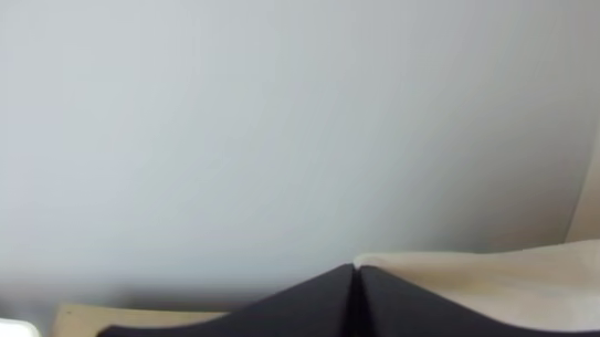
Q: Depth reading at point x=392, y=151? Round it.
A: 85 cm, roughly.
Q: Determine whether point x=199, y=84 is located at a distance greater than 100 cm from the camera. Write 1 for yes and 0 for no.
A: 0
Q: If I'm looking through this camera, how far away is point x=369, y=168? Round it.
A: I'd estimate 85 cm.
Q: What's the depth of point x=359, y=28 in this frame? Round it.
A: Around 75 cm.
Q: More than 30 cm between the camera and point x=233, y=52? Write 1 for yes and 0 for no.
A: 1
Q: How much is the distance from point x=369, y=168 to point x=359, y=28? Round it.
A: It comes to 31 cm.
Q: For this image, determine the depth of point x=49, y=188. Round it.
A: Close to 73 cm.
Q: How much is the distance from point x=227, y=168 to point x=233, y=52? Round it.
A: My estimate is 24 cm.
